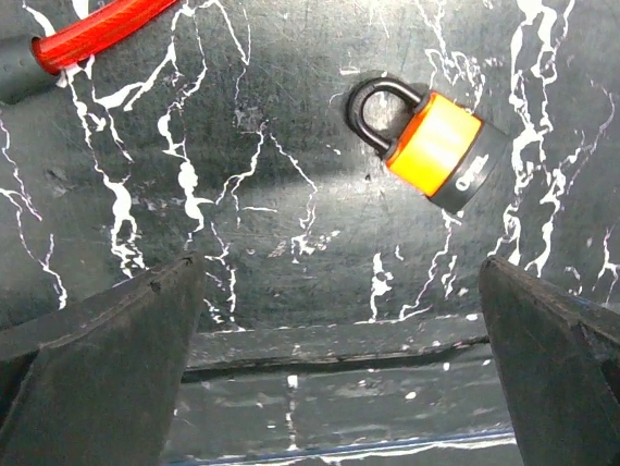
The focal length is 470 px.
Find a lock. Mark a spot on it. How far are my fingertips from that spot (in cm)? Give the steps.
Where the fingertips would meet: at (339, 265), depth ≈ 14.9 cm
Lock: at (443, 156), depth ≈ 21.4 cm
Ahead = object depth - fingertip depth = 21.4 - 14.9 = 6.5 cm
Right of the fingertips ≈ 4.6 cm
Down from the fingertips ≈ -4.2 cm
Straight-line distance = sqrt(ahead^2 + right^2 + down^2) = sqrt(6.5^2 + 4.6^2 + (-4.2)^2) = 9.0 cm
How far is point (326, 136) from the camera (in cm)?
22.7
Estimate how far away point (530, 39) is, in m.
0.223
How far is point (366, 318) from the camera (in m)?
0.270
